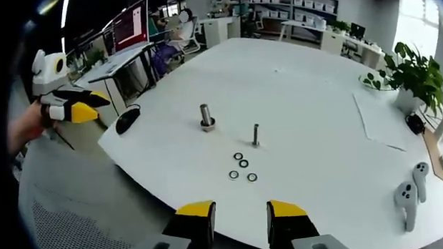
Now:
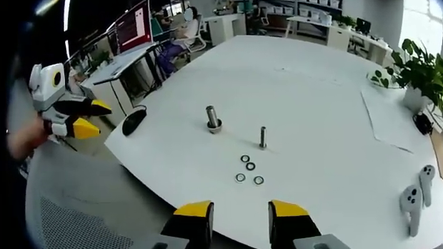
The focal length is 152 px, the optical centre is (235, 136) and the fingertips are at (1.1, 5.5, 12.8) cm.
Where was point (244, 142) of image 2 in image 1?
[236, 140]
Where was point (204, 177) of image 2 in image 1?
[198, 174]
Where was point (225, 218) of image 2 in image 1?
[225, 217]
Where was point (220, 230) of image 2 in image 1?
[218, 229]
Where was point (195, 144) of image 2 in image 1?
[188, 142]
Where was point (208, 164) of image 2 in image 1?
[201, 162]
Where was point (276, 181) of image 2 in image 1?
[269, 178]
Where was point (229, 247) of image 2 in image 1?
[227, 246]
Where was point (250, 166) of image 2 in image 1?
[243, 164]
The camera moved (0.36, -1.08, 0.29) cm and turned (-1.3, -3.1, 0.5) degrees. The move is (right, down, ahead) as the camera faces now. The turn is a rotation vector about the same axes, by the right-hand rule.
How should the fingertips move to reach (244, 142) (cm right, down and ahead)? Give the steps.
Same point in image 1: (236, 140)
Lens distortion: small
Without the rotation = (236, 140) rotated by (1.3, 3.1, -0.5) degrees = (244, 137)
Shift in y = 137 − 142 = -5 px, too small to triangulate
Depth by eye ≈ 33.4 cm
Right of the camera ≈ 1.9 cm
Down from the camera ≈ 1.5 cm
Offset = (right, down, depth) − fingertips = (1.9, 1.5, 33.4) − (1.1, 5.5, 12.8) = (0.8, -4.0, 20.6) cm
Between the fingers? no
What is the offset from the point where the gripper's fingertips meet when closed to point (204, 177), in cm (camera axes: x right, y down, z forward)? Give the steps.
Same point in image 1: (198, 174)
Lens distortion: small
Without the rotation = (198, 174) rotated by (1.3, 3.1, -0.5) degrees = (207, 170)
Shift in y = 170 − 177 = -7 px, too small to triangulate
Depth by eye ≈ 29.0 cm
Right of the camera ≈ -6.2 cm
Down from the camera ≈ 8.2 cm
Offset = (right, down, depth) − fingertips = (-6.2, 8.2, 29.0) − (1.1, 5.5, 12.8) = (-7.3, 2.7, 16.2) cm
Between the fingers? no
